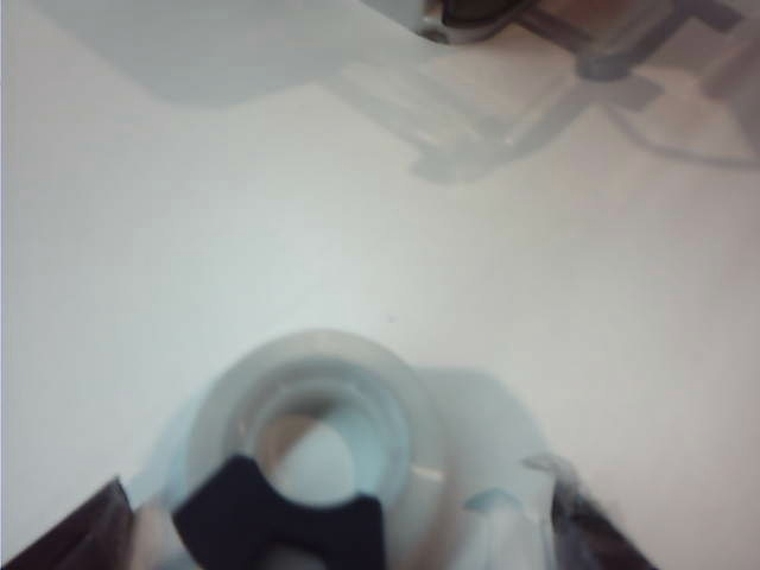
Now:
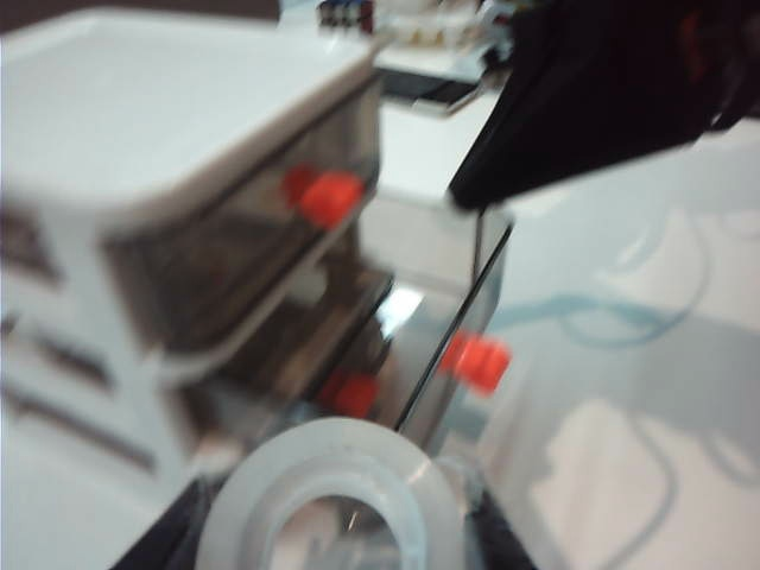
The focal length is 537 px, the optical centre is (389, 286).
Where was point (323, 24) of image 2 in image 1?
out of view
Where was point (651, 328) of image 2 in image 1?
out of view
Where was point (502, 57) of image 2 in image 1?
out of view
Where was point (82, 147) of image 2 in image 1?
out of view
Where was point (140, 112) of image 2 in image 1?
out of view
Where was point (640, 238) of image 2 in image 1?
out of view
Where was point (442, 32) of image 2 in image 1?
out of view
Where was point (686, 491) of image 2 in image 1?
out of view
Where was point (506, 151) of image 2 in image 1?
moved
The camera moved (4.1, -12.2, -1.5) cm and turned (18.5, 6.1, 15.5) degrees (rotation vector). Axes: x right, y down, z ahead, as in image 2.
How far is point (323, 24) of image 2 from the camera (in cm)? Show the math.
Same point in image 1: out of view, so can't triangulate
Depth by eye ≈ 69.3 cm
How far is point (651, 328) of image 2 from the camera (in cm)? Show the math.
Same point in image 1: out of view, so can't triangulate
Depth by eye ≈ 30.9 cm
